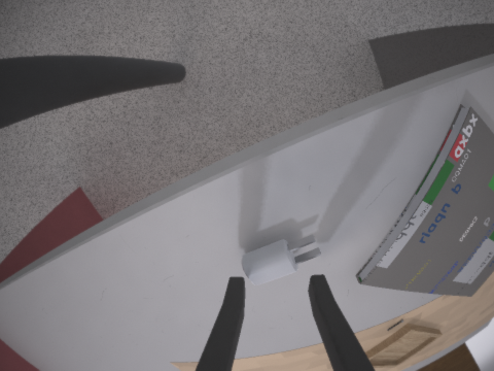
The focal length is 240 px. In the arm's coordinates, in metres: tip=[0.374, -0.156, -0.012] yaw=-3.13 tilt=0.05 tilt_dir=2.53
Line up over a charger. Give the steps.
Charger: at (276, 260)
Spot straight below the gripper: (276, 278)
Error right in the image ≈ -0.001 m
Error up in the image ≈ 0.016 m
Image right, in the arm's axes = (cos(yaw), sin(yaw)) = (cos(-3.13), sin(-3.13)) = (-1.000, -0.012)
Image up, in the arm's axes = (-sin(yaw), cos(yaw)) = (0.012, -1.000)
Move = error right · image right + error up · image up = -0.001 · (-1.000, -0.012) + 0.016 · (0.012, -1.000) = (0.001, -0.016) m
Goal = tip + move = (0.374, -0.156) + (0.001, -0.016) = (0.375, -0.172) m
Length of the move = √(0.001² + (-0.016)²) = 0.016 m
Lined up to begin with (within 0.02 m)? 0.016 < 0.02, so yes
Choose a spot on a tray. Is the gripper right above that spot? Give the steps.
Tray: at (402, 346)
Spot straight below the gripper: (276, 278)
Error right in the image ≈ 0.205 m
Error up in the image ≈ -0.216 m
Image right, in the arm's axes = (cos(yaw), sin(yaw)) = (cos(-3.13), sin(-3.13)) = (-1.000, -0.012)
Image up, in the arm's axes = (-sin(yaw), cos(yaw)) = (0.012, -1.000)
Move = error right · image right + error up · image up = 0.205 · (-1.000, -0.012) + (-0.216) · (0.012, -1.000) = (-0.208, 0.214) m
Goal = tip + move = (0.374, -0.156) + (-0.208, 0.214) = (0.166, 0.058) m
Length of the move = √((-0.208)² + 0.214²) = 0.298 m
Lined up (within 0.02 m)? 0.298 ≥ 0.02, so no
